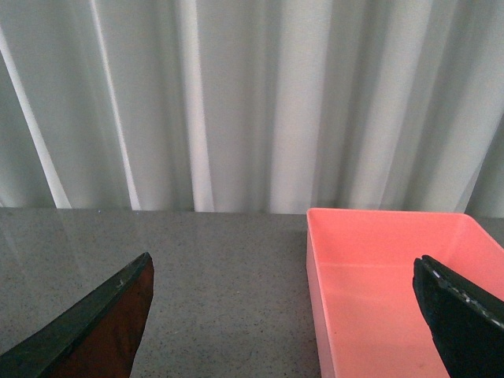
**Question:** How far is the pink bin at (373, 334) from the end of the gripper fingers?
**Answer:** The pink bin at (373, 334) is 38.3 cm away.

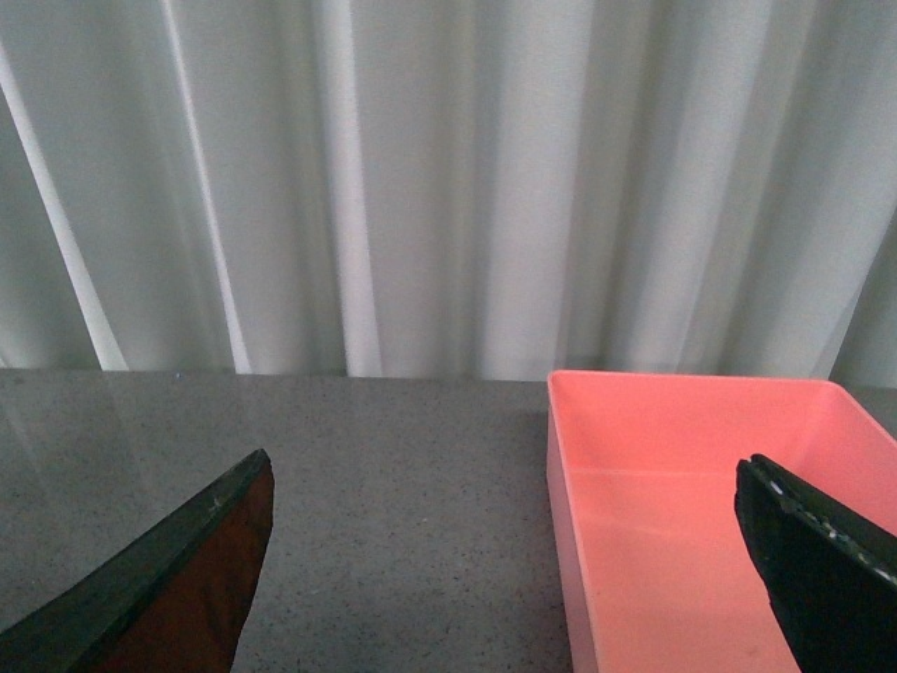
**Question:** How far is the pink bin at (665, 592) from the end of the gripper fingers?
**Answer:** The pink bin at (665, 592) is 38.2 cm away.

